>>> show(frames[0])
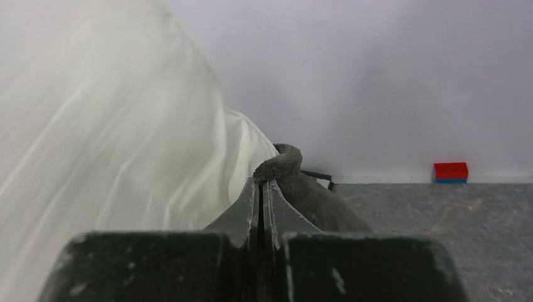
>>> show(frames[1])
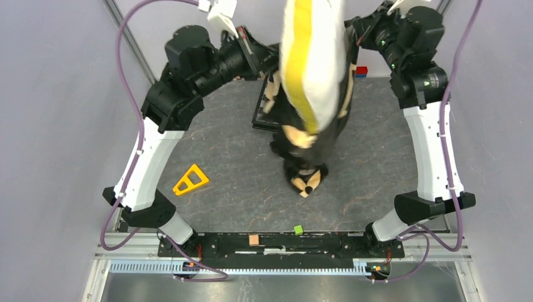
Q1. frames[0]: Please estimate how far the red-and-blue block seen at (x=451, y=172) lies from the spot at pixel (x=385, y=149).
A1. The actual distance between the red-and-blue block seen at (x=451, y=172) and the spot at pixel (x=385, y=149) is close to 15.4 centimeters.

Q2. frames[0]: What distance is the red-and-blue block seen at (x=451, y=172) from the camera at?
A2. The red-and-blue block seen at (x=451, y=172) sits 62.0 centimeters from the camera.

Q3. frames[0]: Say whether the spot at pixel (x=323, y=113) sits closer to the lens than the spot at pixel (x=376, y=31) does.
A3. No

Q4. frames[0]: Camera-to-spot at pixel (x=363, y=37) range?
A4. Along the camera's viewing axis, the spot at pixel (x=363, y=37) is 45.1 centimeters out.

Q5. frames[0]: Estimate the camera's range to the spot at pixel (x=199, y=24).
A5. Measured from the camera, the spot at pixel (x=199, y=24) is 50.2 centimeters away.

